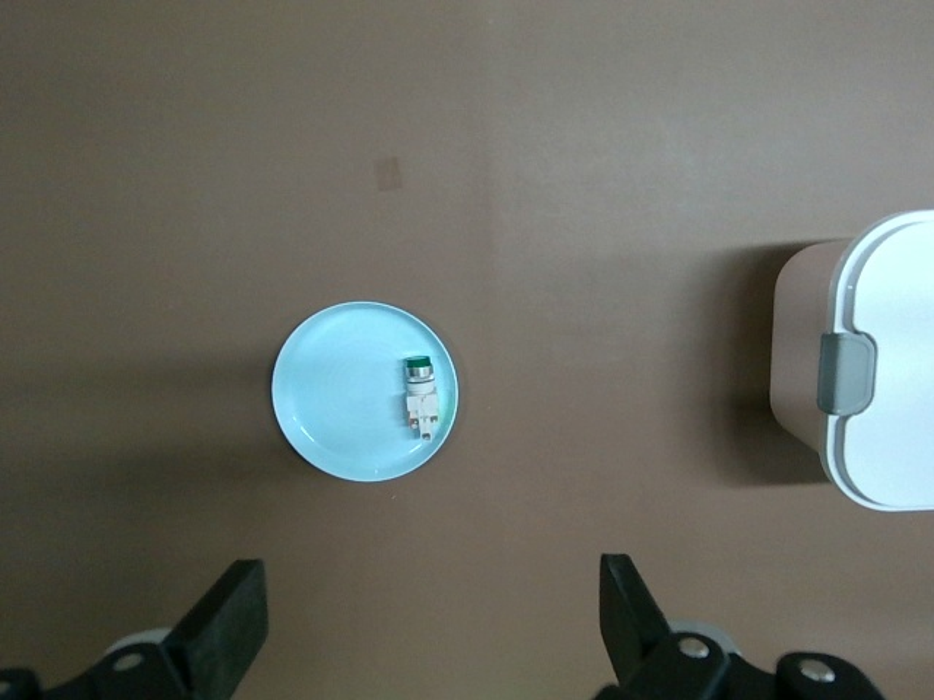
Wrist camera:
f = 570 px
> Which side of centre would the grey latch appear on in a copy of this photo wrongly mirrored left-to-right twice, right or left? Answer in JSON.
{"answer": "right"}
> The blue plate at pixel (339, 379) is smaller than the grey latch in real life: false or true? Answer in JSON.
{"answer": "false"}
